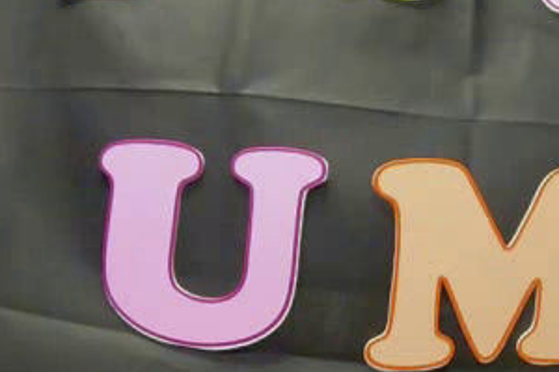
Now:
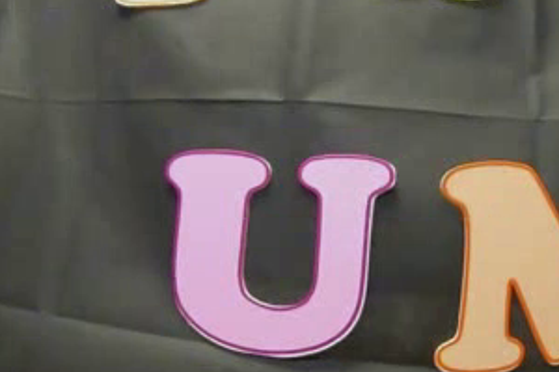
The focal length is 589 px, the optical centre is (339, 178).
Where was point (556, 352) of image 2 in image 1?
[485, 350]
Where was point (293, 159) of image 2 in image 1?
[226, 151]
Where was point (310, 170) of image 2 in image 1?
[243, 162]
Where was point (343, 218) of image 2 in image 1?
[275, 211]
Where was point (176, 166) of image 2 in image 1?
[109, 155]
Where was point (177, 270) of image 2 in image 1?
[108, 260]
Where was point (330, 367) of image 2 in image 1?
[259, 360]
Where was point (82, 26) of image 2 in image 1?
[24, 13]
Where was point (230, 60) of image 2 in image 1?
[168, 51]
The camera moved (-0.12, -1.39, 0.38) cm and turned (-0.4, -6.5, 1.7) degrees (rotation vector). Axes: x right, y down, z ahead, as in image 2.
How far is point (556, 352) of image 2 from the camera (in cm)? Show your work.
Match in image 1: (485, 350)
Lens distortion: too large to triangulate
Depth ≈ 67.8 cm
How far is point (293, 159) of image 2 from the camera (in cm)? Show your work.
Match in image 1: (226, 151)
Lens distortion: small
With the camera's turn undone = (226, 151) rotated by (0.4, 6.5, -1.7) degrees = (293, 150)
Disparity in y = 150 − 159 = -9 px, too small to triangulate
Depth ≈ 80.0 cm
